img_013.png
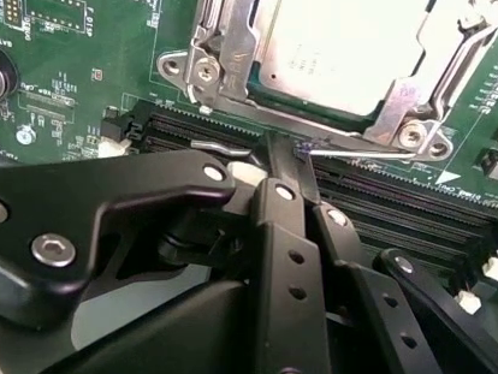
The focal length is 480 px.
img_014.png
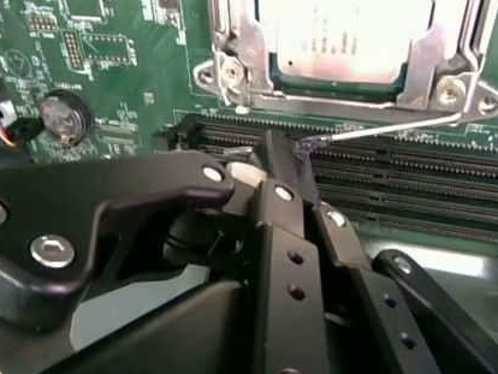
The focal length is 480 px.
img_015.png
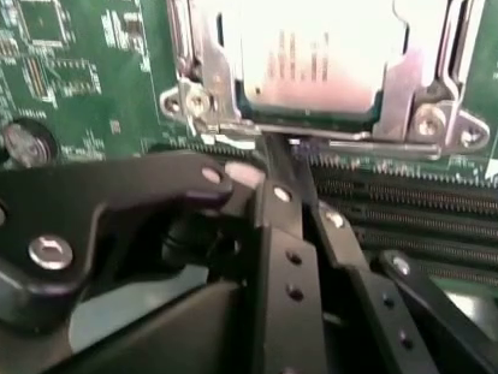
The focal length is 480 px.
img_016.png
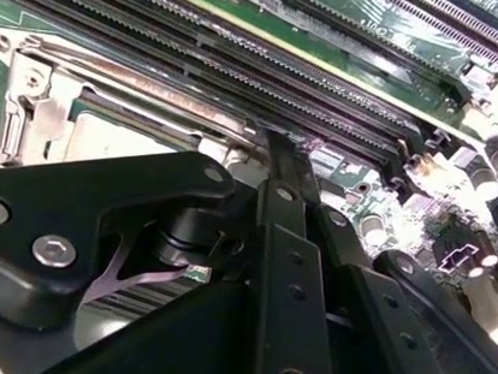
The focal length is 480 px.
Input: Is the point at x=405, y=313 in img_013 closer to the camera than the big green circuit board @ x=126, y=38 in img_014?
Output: yes
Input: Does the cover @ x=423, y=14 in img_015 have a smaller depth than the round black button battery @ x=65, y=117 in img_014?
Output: yes
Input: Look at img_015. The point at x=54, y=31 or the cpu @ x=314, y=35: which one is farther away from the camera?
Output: the point at x=54, y=31
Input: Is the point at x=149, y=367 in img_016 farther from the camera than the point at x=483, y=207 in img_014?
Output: no
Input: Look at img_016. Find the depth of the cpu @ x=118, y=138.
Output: ~6.0 in
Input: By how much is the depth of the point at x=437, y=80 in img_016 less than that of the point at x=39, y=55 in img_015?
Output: 1.2 in
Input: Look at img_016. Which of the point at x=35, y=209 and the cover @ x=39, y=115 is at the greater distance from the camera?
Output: the cover @ x=39, y=115
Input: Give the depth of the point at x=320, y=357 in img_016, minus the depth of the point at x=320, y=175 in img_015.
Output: -3.4 in
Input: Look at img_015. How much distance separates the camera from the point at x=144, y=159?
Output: ~4.1 in
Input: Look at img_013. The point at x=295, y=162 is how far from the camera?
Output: ~5.5 in
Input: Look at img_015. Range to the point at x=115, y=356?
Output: ~2.5 in
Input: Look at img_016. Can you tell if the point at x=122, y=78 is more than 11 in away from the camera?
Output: no
